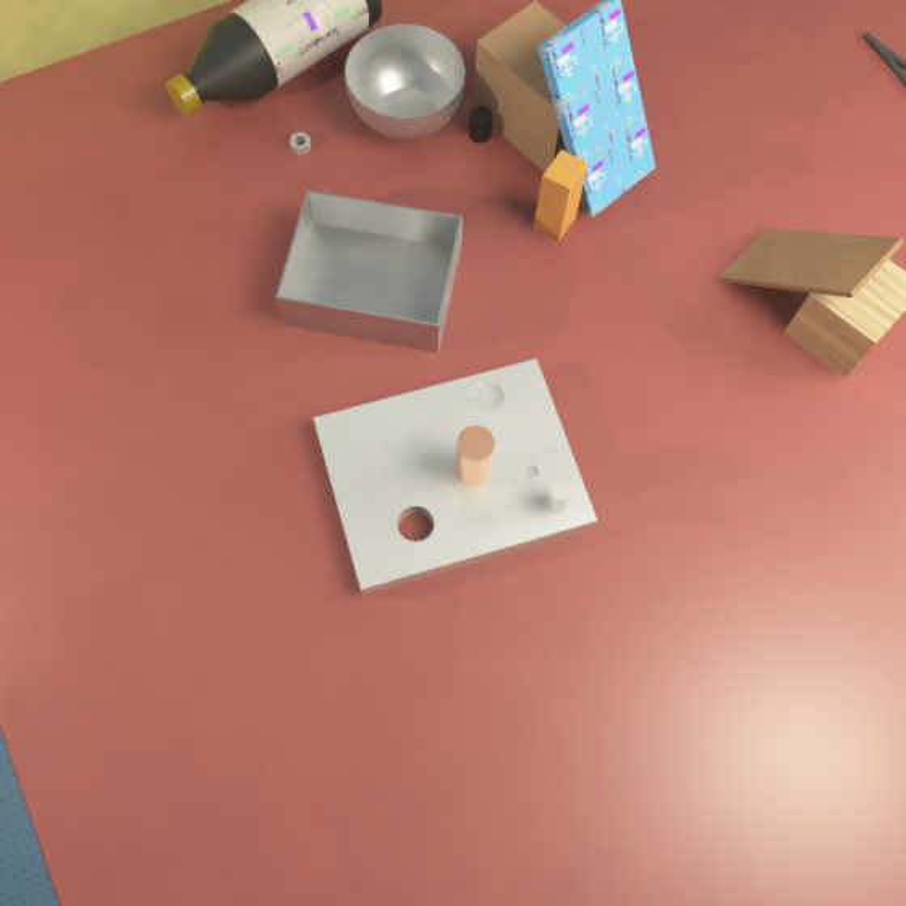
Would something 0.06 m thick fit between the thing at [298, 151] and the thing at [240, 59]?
No

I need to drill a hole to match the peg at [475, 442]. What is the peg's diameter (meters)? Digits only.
0.03

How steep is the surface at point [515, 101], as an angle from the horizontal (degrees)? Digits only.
90

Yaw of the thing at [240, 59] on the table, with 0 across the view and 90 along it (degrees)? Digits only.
42

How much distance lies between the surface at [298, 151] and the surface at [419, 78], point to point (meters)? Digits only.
0.13

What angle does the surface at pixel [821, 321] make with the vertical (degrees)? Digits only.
0

